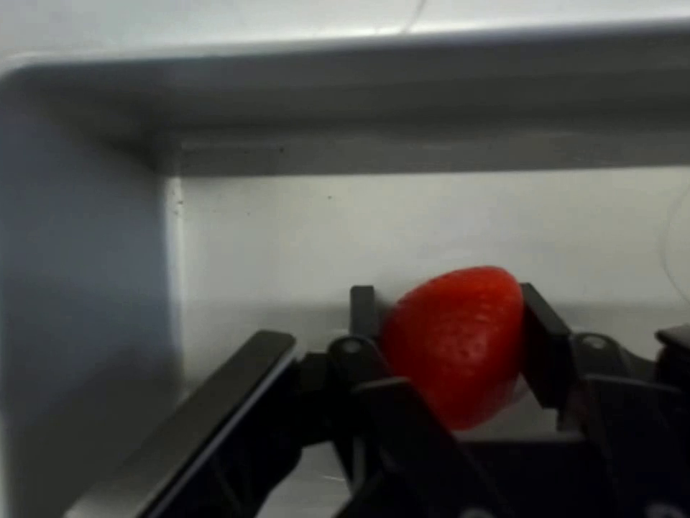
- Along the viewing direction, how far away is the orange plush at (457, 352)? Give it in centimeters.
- 13.9 centimeters
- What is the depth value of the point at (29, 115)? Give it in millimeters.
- 130 millimeters
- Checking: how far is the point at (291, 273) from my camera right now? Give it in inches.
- 7.1 inches
